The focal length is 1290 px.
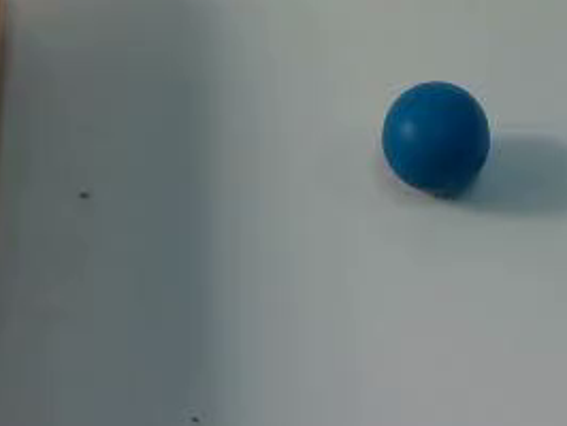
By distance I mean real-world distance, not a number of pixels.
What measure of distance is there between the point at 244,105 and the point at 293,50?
1.57 inches

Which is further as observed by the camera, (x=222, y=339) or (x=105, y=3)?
(x=105, y=3)

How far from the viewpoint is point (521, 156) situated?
1.732ft

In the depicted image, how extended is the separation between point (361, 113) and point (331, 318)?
0.110 metres

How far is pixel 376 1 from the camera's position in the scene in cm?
60.2

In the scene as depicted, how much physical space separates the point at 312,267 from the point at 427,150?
6.3 cm

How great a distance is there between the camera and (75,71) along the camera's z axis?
0.581m

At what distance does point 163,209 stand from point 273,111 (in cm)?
7.0

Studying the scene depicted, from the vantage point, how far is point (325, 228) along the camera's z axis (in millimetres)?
509

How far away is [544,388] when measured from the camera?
45.2cm

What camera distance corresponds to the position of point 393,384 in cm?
45.7

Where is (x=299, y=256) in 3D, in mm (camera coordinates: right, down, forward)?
(6, 17, 501)

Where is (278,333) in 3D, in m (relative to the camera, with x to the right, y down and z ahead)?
(-0.002, 0.044, 0.477)

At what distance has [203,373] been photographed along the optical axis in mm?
467

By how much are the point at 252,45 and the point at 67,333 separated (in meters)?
0.170

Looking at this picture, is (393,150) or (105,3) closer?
(393,150)

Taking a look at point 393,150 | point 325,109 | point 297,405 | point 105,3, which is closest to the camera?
point 297,405

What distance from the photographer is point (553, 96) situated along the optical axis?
551 mm

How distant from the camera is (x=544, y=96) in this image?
1.807 ft

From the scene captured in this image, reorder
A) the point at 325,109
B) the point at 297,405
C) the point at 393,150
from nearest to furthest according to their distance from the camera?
1. the point at 297,405
2. the point at 393,150
3. the point at 325,109

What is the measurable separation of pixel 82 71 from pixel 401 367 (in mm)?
212

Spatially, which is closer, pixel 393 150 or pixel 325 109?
pixel 393 150

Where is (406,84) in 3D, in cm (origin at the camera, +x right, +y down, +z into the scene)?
(5.3, -5.6, 56.2)
